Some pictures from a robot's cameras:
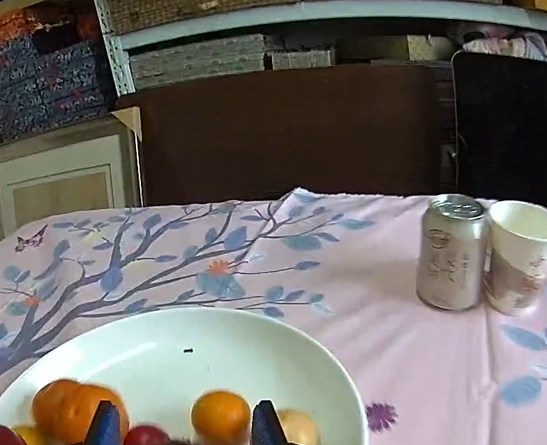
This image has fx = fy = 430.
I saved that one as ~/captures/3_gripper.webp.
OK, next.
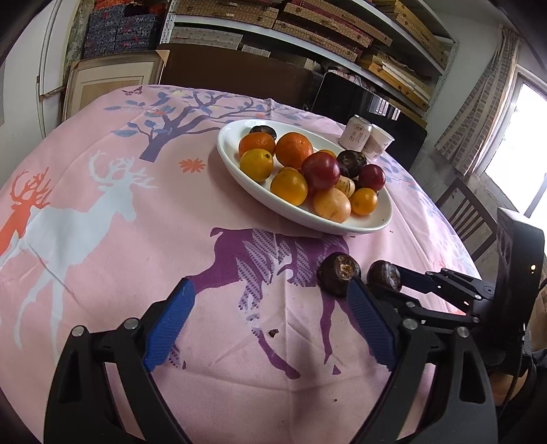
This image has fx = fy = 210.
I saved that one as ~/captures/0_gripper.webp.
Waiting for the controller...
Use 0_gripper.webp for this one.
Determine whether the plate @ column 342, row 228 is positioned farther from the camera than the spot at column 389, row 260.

No

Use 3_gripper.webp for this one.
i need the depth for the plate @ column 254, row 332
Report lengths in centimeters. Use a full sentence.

As far as I can tell, the plate @ column 254, row 332 is 32.0 cm from the camera.

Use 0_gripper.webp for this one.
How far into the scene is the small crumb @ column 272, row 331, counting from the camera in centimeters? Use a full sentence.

The range from the camera to the small crumb @ column 272, row 331 is 13.3 cm.

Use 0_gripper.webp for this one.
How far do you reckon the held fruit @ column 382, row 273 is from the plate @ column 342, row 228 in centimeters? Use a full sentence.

Going straight from the held fruit @ column 382, row 273 to the plate @ column 342, row 228 covers 5.6 cm.

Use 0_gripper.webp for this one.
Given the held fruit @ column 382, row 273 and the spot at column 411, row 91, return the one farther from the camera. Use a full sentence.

In terms of distance to the camera, between the held fruit @ column 382, row 273 and the spot at column 411, row 91 the larger belongs to the spot at column 411, row 91.

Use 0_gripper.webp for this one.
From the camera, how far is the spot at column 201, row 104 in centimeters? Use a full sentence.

From the lens, the spot at column 201, row 104 is about 40.4 cm away.

